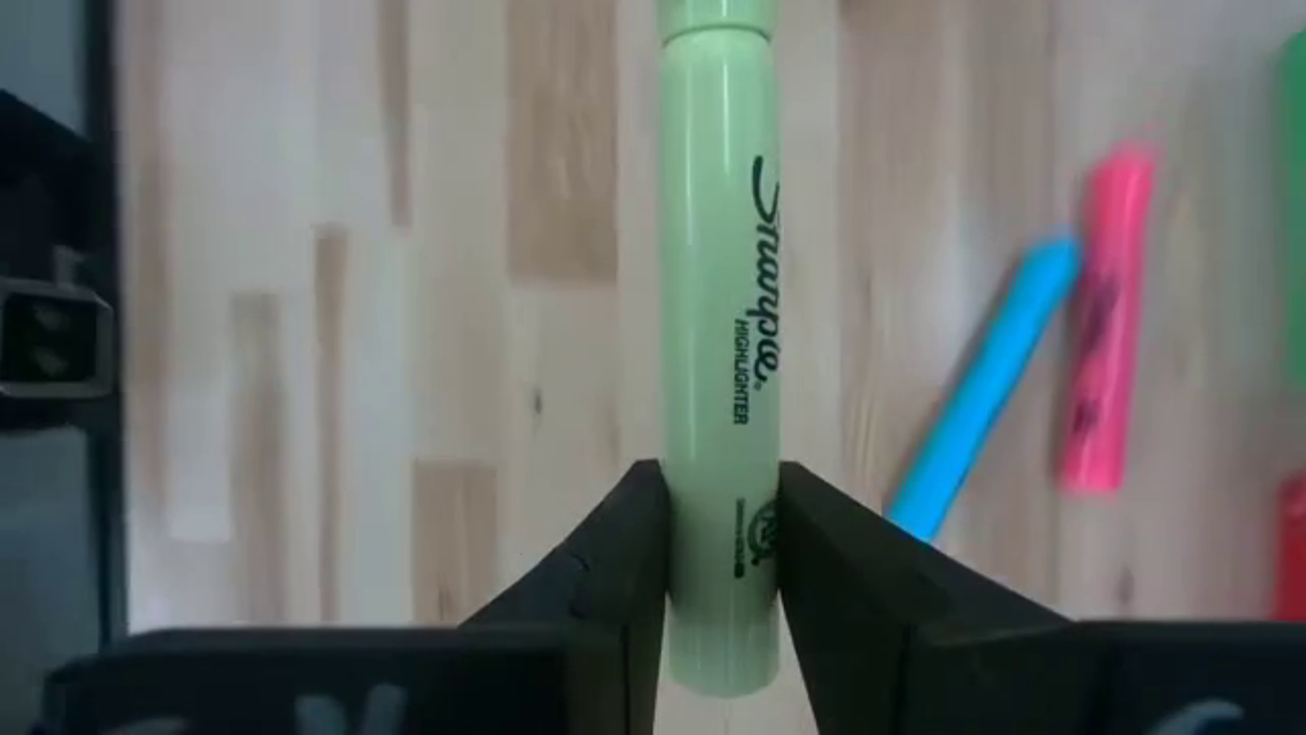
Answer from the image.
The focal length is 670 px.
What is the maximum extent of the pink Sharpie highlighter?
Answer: 120 millimetres
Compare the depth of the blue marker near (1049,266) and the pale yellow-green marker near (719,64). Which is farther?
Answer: The blue marker
